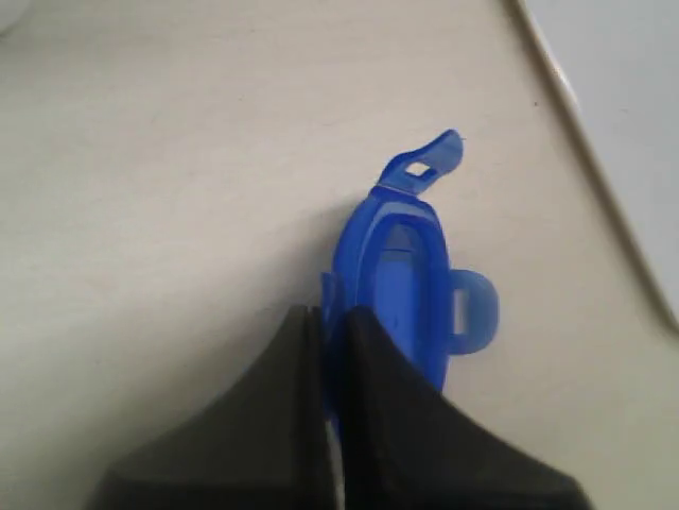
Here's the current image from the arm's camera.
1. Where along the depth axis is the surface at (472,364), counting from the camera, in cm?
Maybe 20.7 centimetres.
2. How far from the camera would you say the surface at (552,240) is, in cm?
That's 22.5 centimetres.
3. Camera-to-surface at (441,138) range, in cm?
It's roughly 21.6 centimetres from the lens.
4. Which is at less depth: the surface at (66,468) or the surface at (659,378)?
The nearer one is the surface at (66,468).
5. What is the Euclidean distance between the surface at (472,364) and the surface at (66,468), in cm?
Looks like 14.5 centimetres.
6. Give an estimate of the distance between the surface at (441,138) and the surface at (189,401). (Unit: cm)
Around 13.8 centimetres.
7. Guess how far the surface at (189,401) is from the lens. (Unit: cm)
It's about 17.2 centimetres away.
